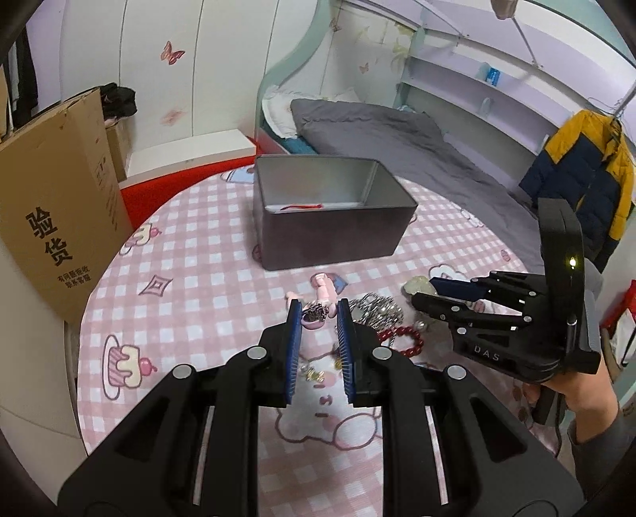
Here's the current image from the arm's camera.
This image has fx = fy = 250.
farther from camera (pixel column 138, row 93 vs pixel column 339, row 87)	Pixel column 339, row 87
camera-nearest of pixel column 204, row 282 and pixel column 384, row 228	Pixel column 204, row 282
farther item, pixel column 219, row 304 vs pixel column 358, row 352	Pixel column 219, row 304
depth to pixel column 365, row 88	148.1 cm
